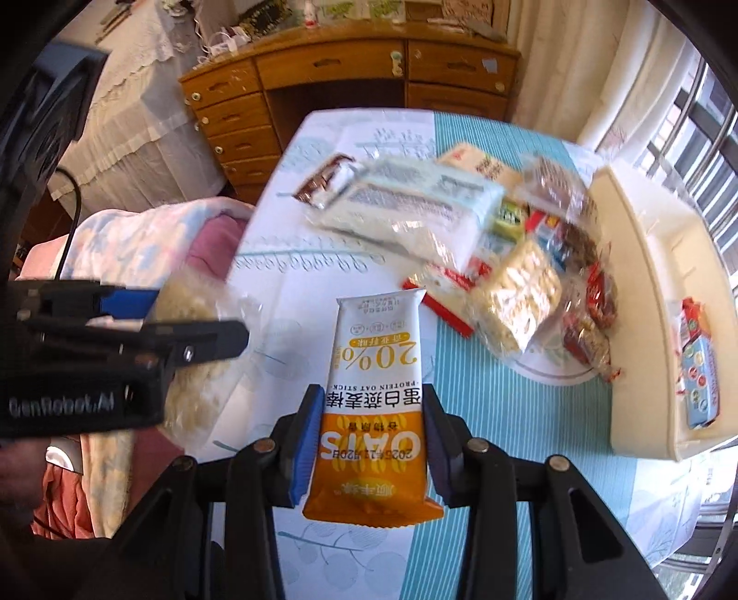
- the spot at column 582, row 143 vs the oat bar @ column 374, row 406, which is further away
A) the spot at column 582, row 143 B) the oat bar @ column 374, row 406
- A
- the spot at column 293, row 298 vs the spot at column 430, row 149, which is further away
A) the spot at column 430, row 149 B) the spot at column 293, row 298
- A
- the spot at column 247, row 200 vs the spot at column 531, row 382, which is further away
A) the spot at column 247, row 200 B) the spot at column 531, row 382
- A
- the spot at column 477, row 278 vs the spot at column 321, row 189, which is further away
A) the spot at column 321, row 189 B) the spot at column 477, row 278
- A
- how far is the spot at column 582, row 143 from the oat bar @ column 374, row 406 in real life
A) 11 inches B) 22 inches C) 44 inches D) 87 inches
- B
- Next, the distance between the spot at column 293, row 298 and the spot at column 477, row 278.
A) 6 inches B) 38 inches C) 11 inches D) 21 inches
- A
